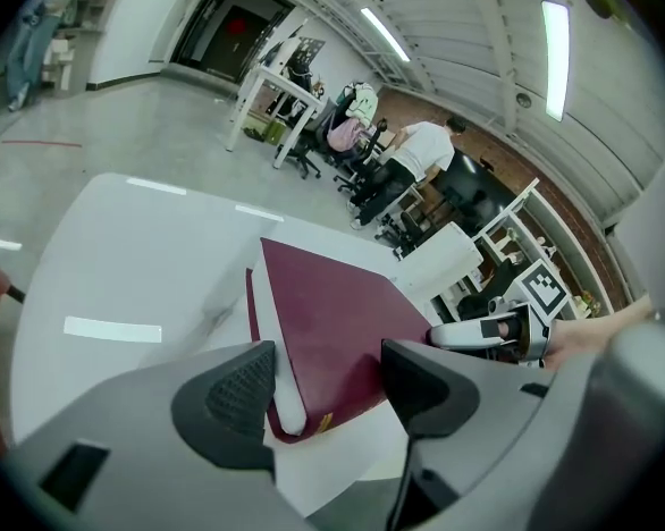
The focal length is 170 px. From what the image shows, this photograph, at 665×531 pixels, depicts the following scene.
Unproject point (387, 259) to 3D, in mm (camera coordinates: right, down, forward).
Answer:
(216, -24, 661)

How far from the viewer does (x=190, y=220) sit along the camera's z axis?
0.754 feet

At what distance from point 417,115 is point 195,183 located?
4543mm

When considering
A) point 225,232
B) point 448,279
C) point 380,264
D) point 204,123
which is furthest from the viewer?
point 204,123

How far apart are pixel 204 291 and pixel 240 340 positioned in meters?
0.081

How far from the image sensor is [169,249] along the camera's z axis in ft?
0.614

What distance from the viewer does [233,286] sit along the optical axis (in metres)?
0.227

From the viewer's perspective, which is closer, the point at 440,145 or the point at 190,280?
the point at 190,280

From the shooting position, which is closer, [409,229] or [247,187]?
[247,187]

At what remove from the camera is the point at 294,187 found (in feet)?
5.244

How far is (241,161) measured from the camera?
1.287m

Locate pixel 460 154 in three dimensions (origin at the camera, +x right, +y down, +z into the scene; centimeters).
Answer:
(200.5, -169.9, 203.1)

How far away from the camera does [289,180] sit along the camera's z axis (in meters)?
1.633

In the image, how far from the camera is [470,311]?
1355 millimetres

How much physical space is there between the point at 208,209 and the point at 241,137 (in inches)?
83.46

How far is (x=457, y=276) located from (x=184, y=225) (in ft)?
1.921

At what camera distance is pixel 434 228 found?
5.744 feet

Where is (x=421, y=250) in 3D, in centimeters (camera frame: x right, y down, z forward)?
(23.2, -3.8, 41.9)

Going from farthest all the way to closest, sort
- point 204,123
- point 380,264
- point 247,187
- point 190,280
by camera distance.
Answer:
point 204,123 → point 247,187 → point 380,264 → point 190,280

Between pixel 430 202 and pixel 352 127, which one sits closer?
pixel 352 127

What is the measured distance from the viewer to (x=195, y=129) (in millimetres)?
1133

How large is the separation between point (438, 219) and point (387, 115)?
328.2cm

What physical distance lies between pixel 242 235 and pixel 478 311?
6.010 ft
